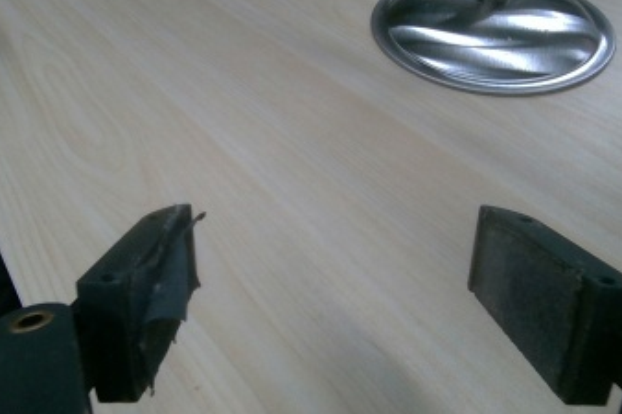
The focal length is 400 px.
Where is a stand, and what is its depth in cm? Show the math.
Pixel: (492, 35)
Edge pixels: (374, 37), (613, 37)
Apparent size = 613 - 374 = 239 px
Real size ≈ 14.2 cm
Distance = focal length × real size / apparent size = 400 × 14.2 / 239 = 23.8 cm
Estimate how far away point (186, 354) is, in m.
0.15
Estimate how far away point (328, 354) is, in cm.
14.3
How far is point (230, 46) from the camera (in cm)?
26.5
